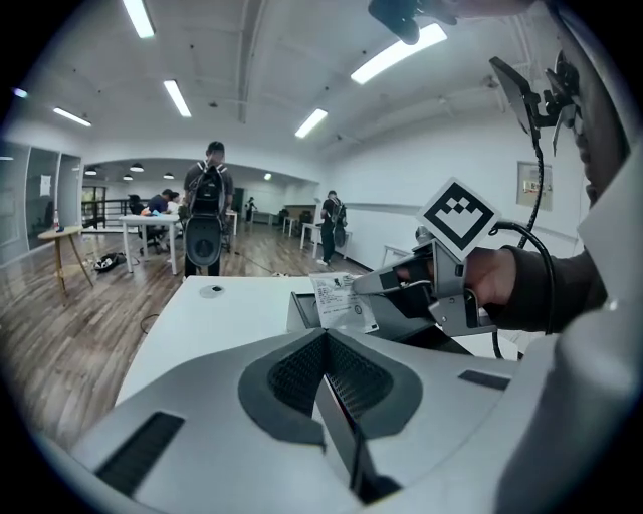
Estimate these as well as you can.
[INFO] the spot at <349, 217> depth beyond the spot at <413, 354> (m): 3.61
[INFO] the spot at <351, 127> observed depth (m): 2.82
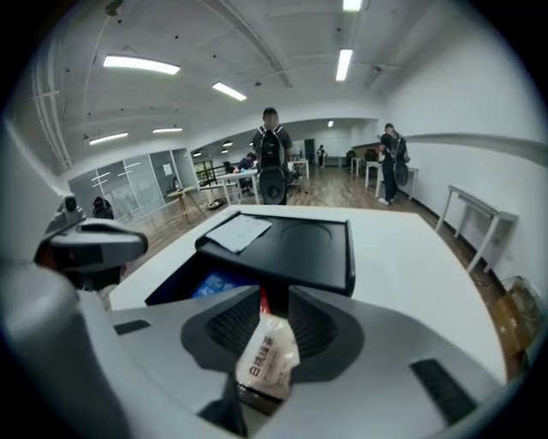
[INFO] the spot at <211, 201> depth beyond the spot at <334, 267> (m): 3.17
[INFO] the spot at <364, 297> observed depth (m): 0.16
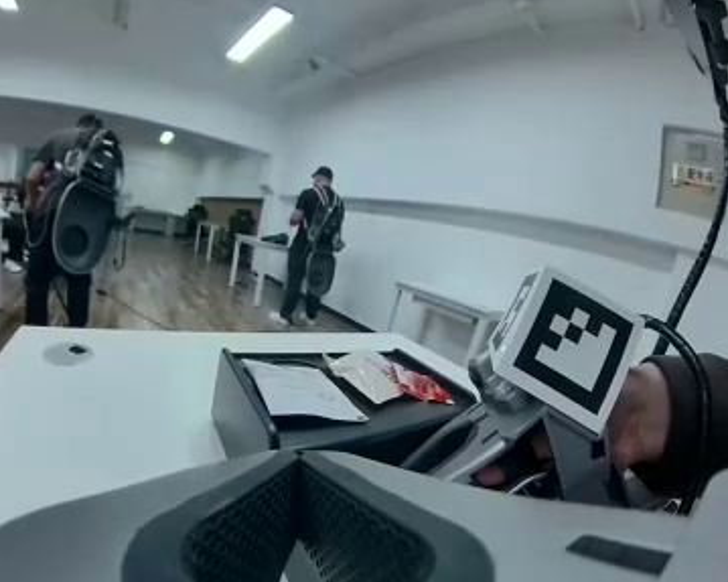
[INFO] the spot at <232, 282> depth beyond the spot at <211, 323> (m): 1.35
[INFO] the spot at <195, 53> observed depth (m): 3.15
